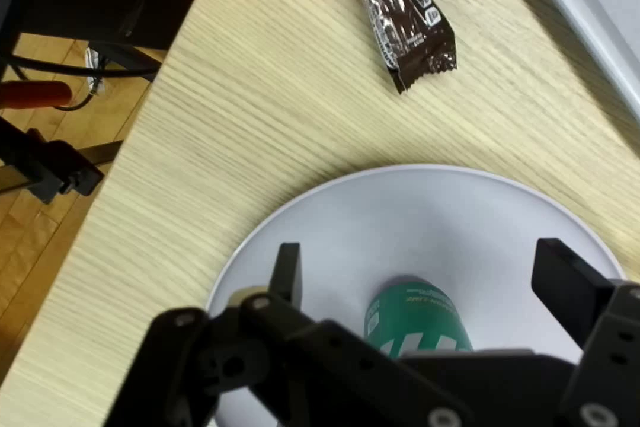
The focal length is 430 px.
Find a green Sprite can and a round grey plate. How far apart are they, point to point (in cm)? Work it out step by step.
Green Sprite can: pixel (412, 322), depth ≈ 20.9 cm
Round grey plate: pixel (439, 223), depth ≈ 24.7 cm
Difference across the image ≈ 5.2 cm
Depth difference = 24.7 - 20.9 = 3.8 cm
Straight-line distance = sqrt(difference across the image^2 + depth difference^2) = sqrt(5.2^2 + 3.8^2) = 6.4 cm
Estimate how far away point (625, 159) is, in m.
0.236
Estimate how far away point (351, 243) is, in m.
0.254
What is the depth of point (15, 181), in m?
0.272
